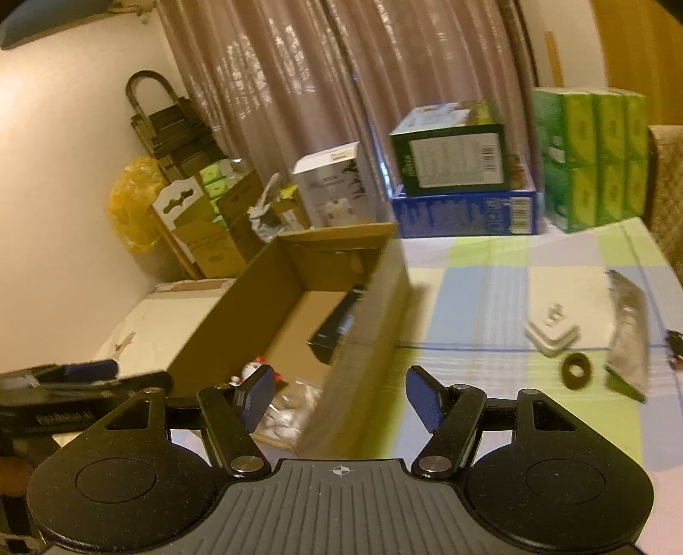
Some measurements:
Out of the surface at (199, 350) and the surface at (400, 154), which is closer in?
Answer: surface at (199, 350)
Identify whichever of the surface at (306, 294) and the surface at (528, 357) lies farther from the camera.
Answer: surface at (306, 294)
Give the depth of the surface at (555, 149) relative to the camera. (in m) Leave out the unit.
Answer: 0.408
